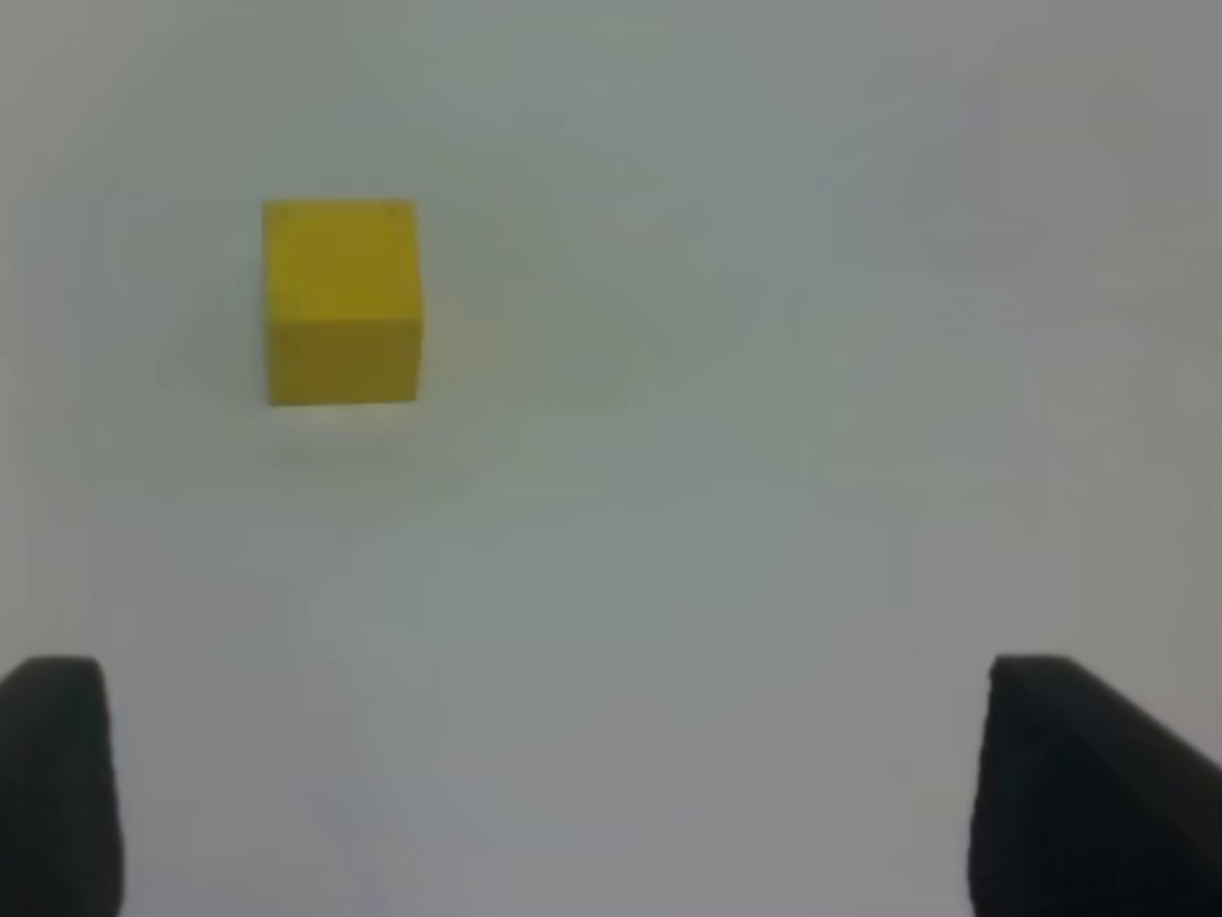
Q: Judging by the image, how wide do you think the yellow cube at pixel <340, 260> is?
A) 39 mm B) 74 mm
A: A
